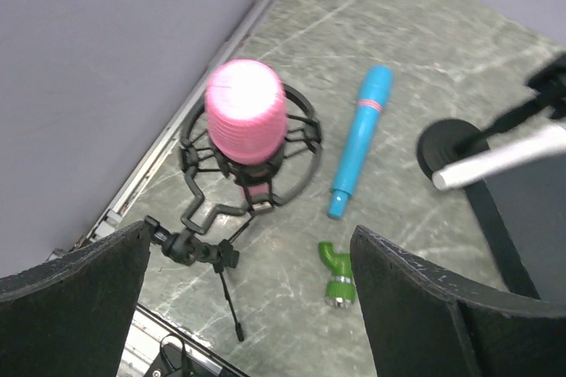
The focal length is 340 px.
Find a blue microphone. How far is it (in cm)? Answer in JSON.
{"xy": [377, 82], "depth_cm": 50.1}
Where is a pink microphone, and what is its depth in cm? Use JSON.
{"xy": [244, 98], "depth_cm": 16.1}
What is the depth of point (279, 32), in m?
0.559
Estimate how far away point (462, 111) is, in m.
0.537
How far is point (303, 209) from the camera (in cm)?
49.6
